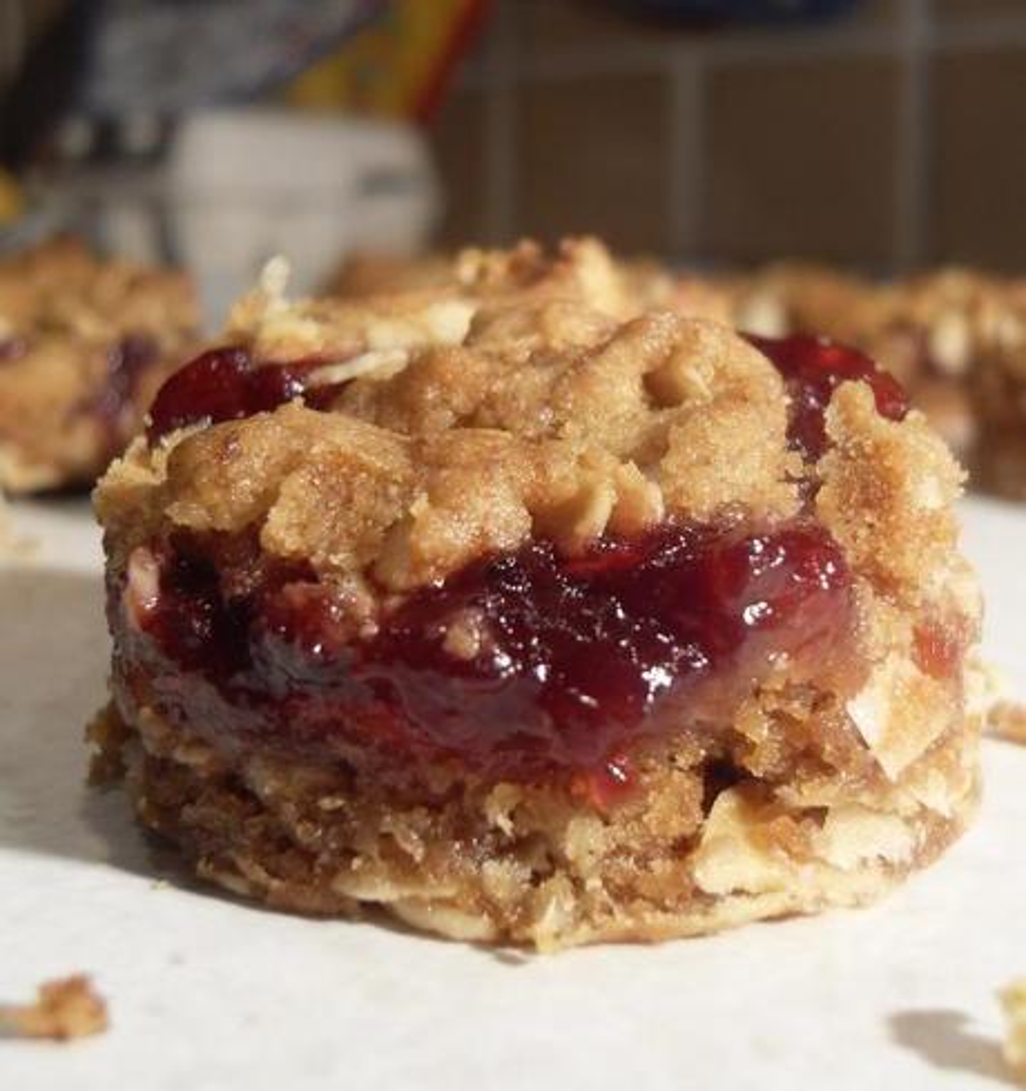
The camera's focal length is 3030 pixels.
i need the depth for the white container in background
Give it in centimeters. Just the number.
123
